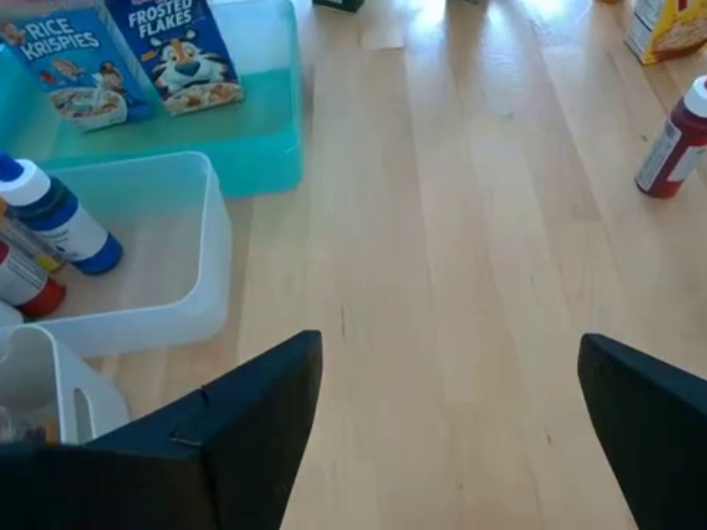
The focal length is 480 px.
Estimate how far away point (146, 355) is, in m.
0.33
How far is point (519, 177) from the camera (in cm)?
40.3
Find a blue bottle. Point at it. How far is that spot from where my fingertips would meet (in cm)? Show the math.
Where the fingertips would meet: at (449, 352), depth ≈ 11.0 cm
Blue bottle: at (44, 206), depth ≈ 30.1 cm
Forward = object depth − fingertip depth = 30.1 − 11.0 = 19.1 cm
Right of the fingertips ≈ -24.0 cm
Down from the fingertips ≈ -5.9 cm
Distance = √(forward² + right² + down²) = √(19.1² + (-24.0)² + (-5.9)²) = 31.2 cm
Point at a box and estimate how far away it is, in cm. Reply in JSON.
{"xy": [673, 27], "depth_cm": 44.5}
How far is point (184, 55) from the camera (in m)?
0.41
